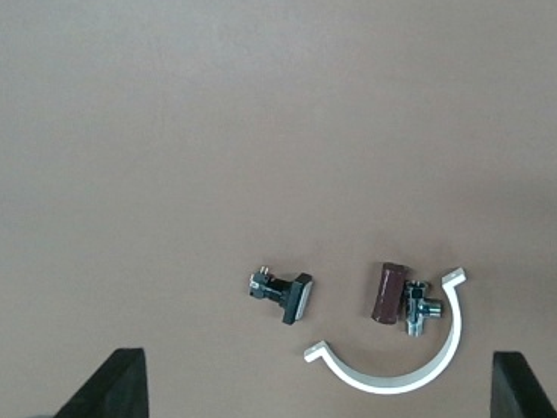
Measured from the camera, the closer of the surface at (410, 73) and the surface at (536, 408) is the surface at (536, 408).
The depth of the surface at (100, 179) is 68.4 cm.
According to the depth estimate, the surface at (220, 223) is 67.0 cm from the camera.
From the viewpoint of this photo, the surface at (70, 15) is 65.3 cm away.
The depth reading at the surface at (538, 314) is 62.7 cm.
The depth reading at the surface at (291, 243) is 66.0 cm.
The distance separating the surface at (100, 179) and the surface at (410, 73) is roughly 36.3 cm.
